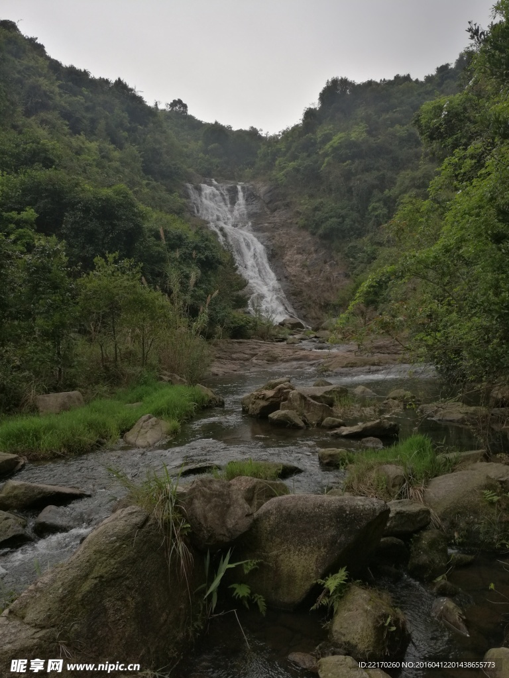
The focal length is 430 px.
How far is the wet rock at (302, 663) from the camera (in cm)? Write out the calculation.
Edges: (287, 655), (317, 666)
Actual size: about 23.1 cm
Apparent size = sqrt((317 - 287)^2 + (666 - 655)^2) = 32 px
Distance = focal length * actual size / apparent size = 430 * 23.1 / 32 = 310.4 cm
